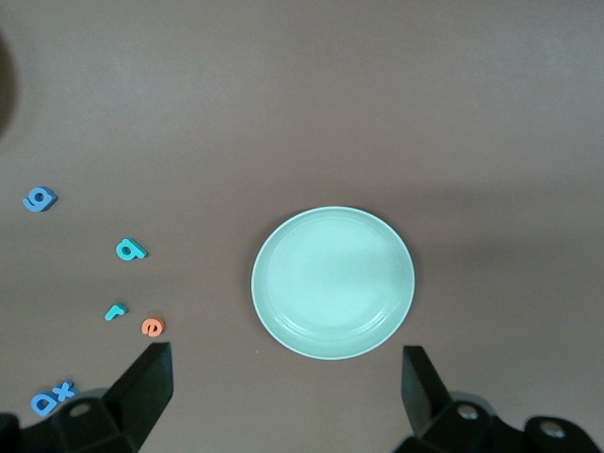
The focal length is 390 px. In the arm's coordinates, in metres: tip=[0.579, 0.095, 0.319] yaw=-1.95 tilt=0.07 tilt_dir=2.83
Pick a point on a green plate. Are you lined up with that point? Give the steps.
Green plate: at (332, 281)
Spot straight below the gripper: (303, 215)
Gap right in the picture: about 0.036 m
Gap up in the picture: about -0.089 m
Picture right, in the arm's axes = (cos(yaw), sin(yaw)) = (cos(-1.95), sin(-1.95)) = (-0.370, -0.929)
Picture up, in the arm's axes = (-sin(yaw), cos(yaw)) = (0.929, -0.370)
Move = gap right * picture right + gap up * picture up = 0.036 * (-0.370, -0.929) + (-0.089) * (0.929, -0.370) = (-0.096, -0.001) m
New position = tip + move = (0.579, 0.095) + (-0.096, -0.001) = (0.483, 0.094) m
Distance to move = sqrt((-0.096)^2 + (-0.001)^2) = 0.096 m
Lined up (within 0.02 m)? 0.096 >= 0.02, so no
